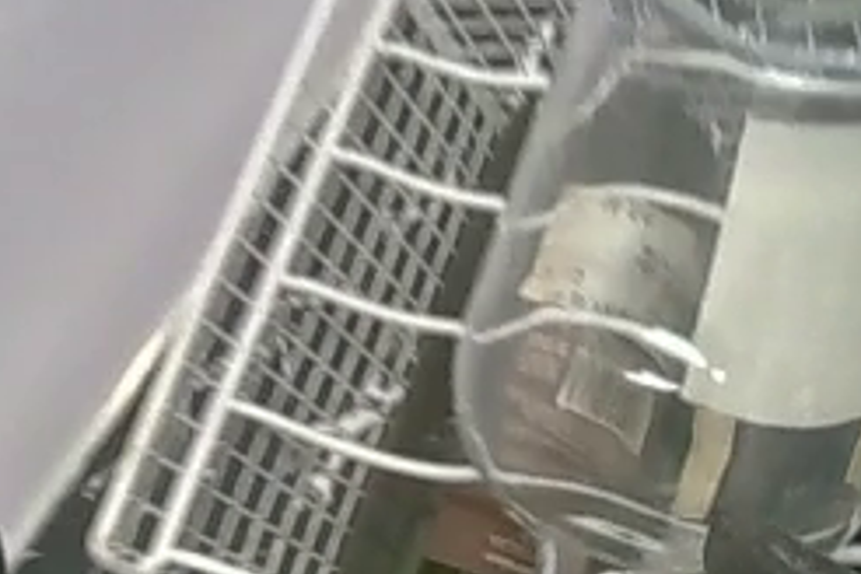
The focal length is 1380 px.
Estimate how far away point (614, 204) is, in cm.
33.2
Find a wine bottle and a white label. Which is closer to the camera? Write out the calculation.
Wine bottle: at (425, 547), depth ≈ 37.7 cm
White label: at (831, 225), depth ≈ 31.6 cm
Depths: 31.6 < 37.7
Closer: white label
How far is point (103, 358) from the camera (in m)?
0.62
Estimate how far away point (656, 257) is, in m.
0.34
